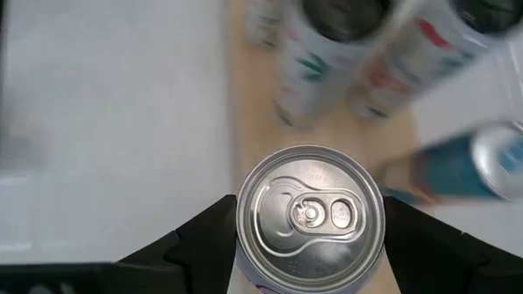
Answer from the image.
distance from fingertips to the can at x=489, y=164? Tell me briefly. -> My estimate: 5.3 inches.
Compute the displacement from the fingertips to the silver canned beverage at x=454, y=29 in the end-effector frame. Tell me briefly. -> 3.5 inches right, 2.7 inches up and 3.4 inches forward.
